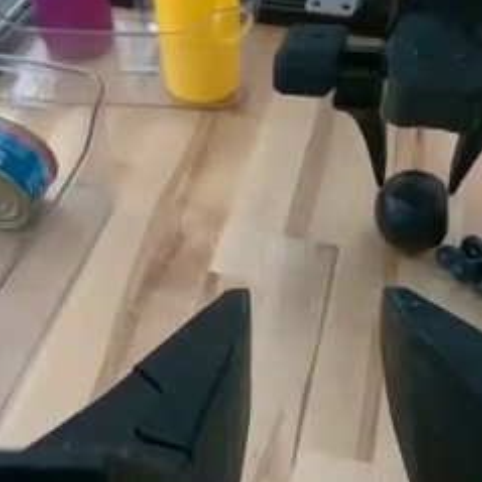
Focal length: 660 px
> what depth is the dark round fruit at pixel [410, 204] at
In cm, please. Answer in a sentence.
From where the picture was taken, the dark round fruit at pixel [410, 204] is about 44.9 cm away.
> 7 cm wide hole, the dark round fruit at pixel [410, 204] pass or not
yes
